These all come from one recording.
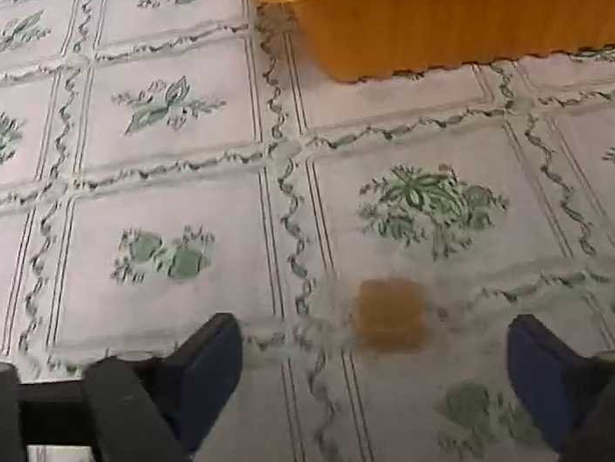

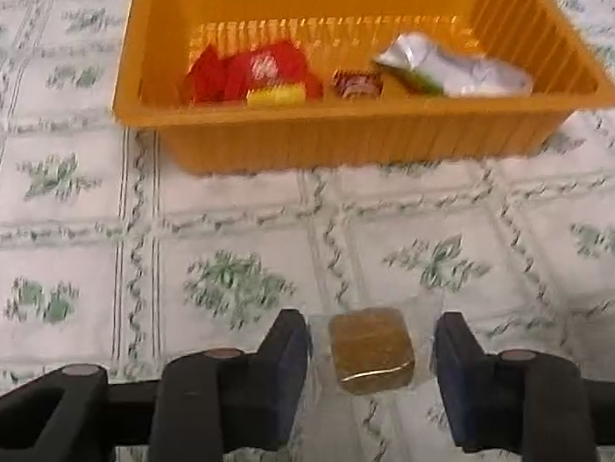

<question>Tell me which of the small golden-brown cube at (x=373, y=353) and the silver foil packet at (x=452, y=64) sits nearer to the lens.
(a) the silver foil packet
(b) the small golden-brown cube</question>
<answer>b</answer>
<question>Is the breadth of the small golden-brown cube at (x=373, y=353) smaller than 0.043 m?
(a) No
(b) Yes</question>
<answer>b</answer>
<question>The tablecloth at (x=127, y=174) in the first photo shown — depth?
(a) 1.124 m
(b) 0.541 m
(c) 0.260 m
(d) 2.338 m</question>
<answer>c</answer>
